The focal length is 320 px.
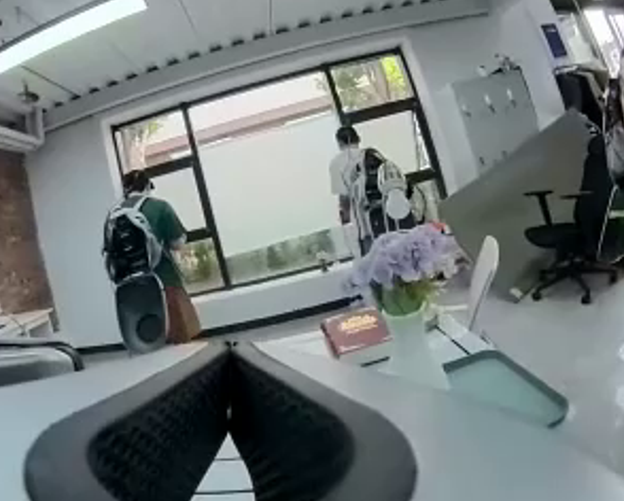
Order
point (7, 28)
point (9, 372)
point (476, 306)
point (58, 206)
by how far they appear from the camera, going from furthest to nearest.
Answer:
point (58, 206)
point (7, 28)
point (476, 306)
point (9, 372)

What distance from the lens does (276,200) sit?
11.235 feet

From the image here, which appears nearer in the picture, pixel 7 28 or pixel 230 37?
pixel 7 28

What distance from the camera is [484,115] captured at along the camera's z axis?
9.365ft

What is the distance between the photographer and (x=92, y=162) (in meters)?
2.897

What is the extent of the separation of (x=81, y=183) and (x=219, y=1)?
245.3 centimetres

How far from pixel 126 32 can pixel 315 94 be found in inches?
81.59

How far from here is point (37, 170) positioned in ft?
9.179

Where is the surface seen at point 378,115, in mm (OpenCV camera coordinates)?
(796, -1482, 3444)

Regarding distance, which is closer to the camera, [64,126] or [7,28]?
[7,28]

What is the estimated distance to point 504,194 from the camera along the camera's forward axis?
8.598 ft

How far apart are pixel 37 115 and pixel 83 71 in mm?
961

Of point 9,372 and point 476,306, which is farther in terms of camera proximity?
point 476,306

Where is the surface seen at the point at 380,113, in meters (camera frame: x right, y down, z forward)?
(0.822, -1.506, 3.441)

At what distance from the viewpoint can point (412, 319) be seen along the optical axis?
0.458 meters

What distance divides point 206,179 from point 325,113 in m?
1.515

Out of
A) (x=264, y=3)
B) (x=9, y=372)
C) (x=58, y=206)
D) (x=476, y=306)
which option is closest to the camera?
(x=9, y=372)

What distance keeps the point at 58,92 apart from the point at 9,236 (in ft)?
5.465

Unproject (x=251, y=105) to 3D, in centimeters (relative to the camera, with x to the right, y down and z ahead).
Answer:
(-62.7, -159.3, 323.5)

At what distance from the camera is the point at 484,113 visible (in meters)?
2.852

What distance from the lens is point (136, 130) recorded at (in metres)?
3.080

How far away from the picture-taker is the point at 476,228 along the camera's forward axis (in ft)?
8.647

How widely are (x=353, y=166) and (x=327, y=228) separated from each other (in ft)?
4.578
